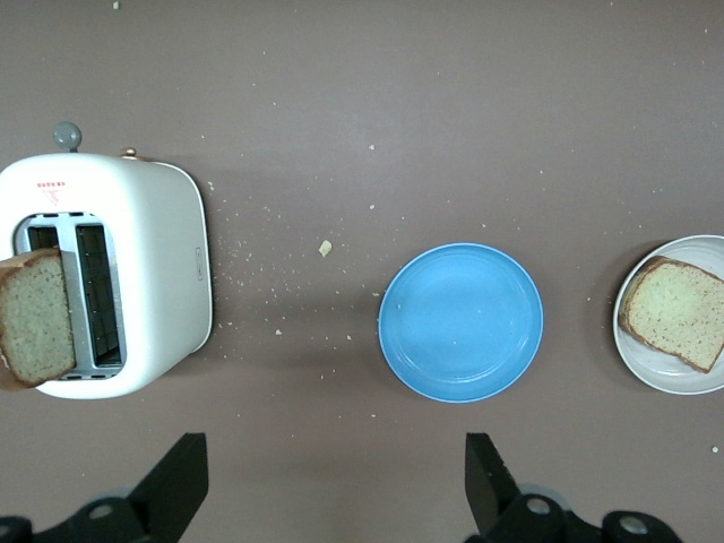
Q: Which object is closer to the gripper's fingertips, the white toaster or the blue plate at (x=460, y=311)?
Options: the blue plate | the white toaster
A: the white toaster
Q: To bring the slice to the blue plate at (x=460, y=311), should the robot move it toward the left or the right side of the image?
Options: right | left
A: right
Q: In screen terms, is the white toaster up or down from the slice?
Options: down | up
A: up
